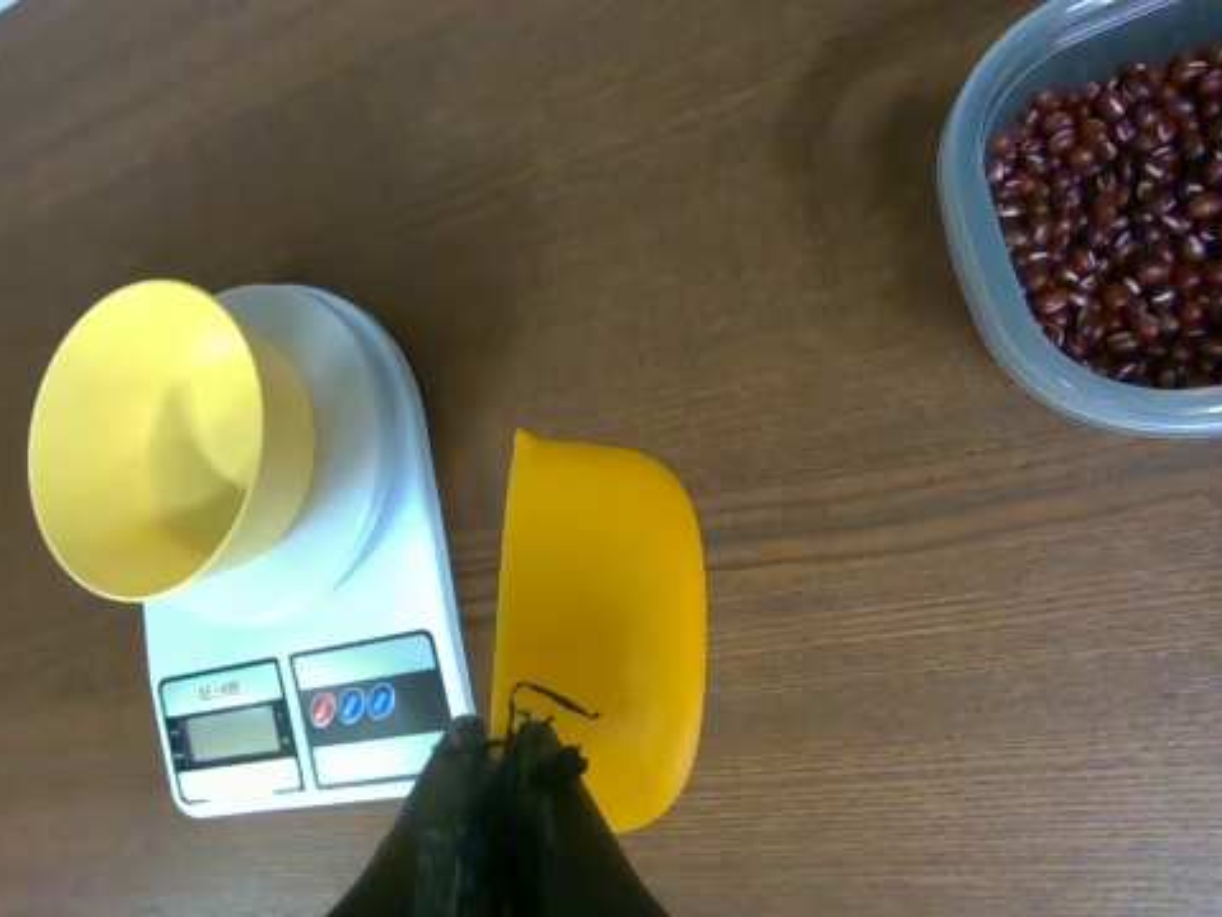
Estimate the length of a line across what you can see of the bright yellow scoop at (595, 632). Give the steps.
Physical size: about 2.9 cm
Endpoints: (496, 627), (702, 639)
Size in the image = sqrt((702 - 496)^2 + (639 - 627)^2) = 206 px
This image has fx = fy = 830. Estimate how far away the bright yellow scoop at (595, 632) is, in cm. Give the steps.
Distance from the camera = focal length * physical size / size in the image = 830 * 2.9 / 206 = 11.7 cm
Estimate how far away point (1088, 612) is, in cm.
25.2
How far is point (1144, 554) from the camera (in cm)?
24.8
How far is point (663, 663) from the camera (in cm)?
11.2
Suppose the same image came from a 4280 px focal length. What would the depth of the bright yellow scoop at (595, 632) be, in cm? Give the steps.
Distance from the camera = focal length * physical size / size in the image = 4280 * 2.9 / 206 = 60.3 cm
